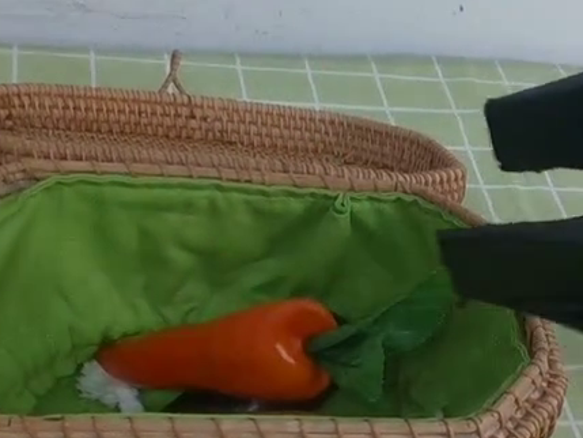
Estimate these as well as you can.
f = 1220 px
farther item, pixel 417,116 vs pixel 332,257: Pixel 417,116
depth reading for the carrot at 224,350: 52.0 cm
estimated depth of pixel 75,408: 52.5 cm
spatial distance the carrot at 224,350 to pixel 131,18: 35.9 cm
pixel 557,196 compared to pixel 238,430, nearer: Pixel 238,430
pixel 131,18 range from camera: 81.8 cm
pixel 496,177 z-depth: 78.0 cm
